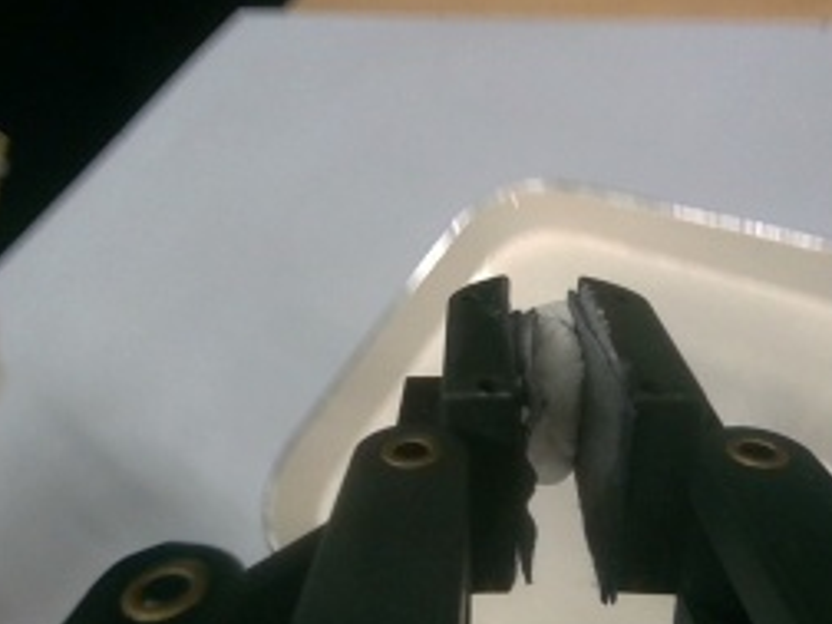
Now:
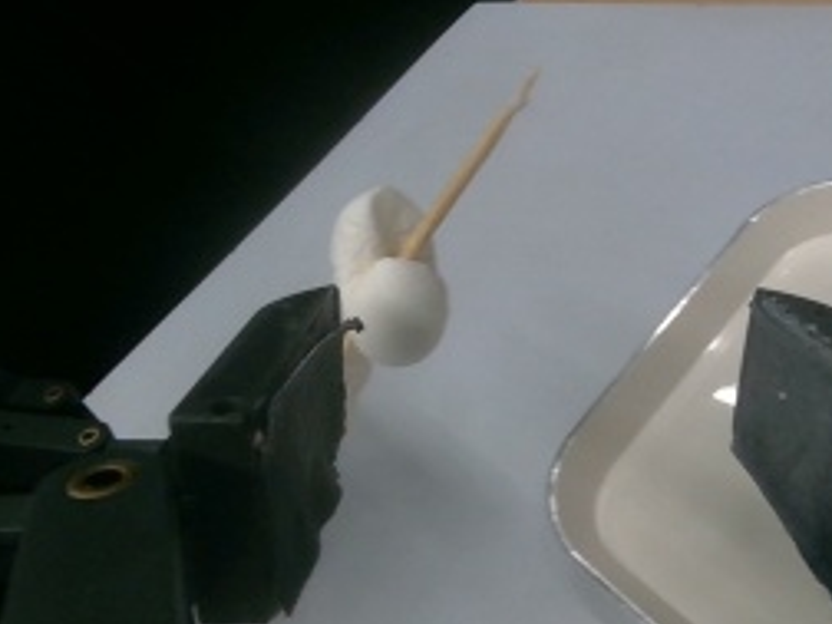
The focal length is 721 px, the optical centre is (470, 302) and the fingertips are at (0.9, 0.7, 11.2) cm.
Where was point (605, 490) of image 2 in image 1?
[325, 496]
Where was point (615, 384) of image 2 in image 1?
[333, 389]
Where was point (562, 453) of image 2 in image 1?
[280, 464]
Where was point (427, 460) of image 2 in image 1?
[158, 487]
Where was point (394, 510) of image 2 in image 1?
[121, 542]
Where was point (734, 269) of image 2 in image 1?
[444, 267]
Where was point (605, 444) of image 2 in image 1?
[326, 449]
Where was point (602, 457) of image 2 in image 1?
[323, 462]
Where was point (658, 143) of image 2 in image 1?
[396, 150]
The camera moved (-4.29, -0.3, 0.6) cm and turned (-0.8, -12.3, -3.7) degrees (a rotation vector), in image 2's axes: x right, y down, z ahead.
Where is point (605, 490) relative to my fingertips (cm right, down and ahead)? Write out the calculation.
Same point in image 1: (325, 496)
Lens distortion: small
Corrected for the turn = (325, 496) rotated by (0.8, 12.3, 3.7) degrees = (470, 477)
Parallax in x = 470 - 605 = -135 px
Pixels from centre = 470 - 470 = 0 px
Depth = (focal length * move right - pixels from centre * move ahead) / parallax = (721 * (-4.29) - 0 * 0.6) / (-135) = (-3093.09 - 0) / (-135) = -3093.09 / (-135) = 22.9 cm
Right of the camera = (x - centre x) * depth / focal length = (605 - 470) * 22.9 / 721 = 4.3 cm
Down from the camera = (y - centre y) * depth / focal length = (490 - 302) * 22.9 / 721 = 6.0 cm
Offset = (right, down, depth) - fingertips = (4.3, 6.0, 22.9) - (0.9, 0.7, 11.2) = (3.4, 5.3, 11.7) cm
If I closed now, would that point be between the fingertips? no
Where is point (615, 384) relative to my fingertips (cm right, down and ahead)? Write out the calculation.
Same point in image 1: (333, 389)
Lens distortion: small
Corrected for the turn = (333, 389) rotated by (0.8, 12.3, 3.7) degrees = (485, 373)
Parallax in x = 485 - 615 = -130 px
Pixels from centre = 485 - 470 = 15 px
Depth = (focal length * move right - pixels from centre * move ahead) / parallax = (721 * (-4.29) - 15 * 0.6) / (-130) = (-3093.09 - 9) / (-130) = -3102.09 / (-130) = 23.9 cm
Right of the camera = (x - centre x) * depth / focal length = (615 - 470) * 23.9 / 721 = 4.8 cm
Down from the camera = (y - centre y) * depth / focal length = (384 - 302) * 23.9 / 721 = 2.7 cm
Offset = (right, down, depth) - fingertips = (4.8, 2.7, 23.9) - (0.9, 0.7, 11.2) = (3.9, 2.0, 12.7) cm
If I closed now, would that point be between the fingertips? no
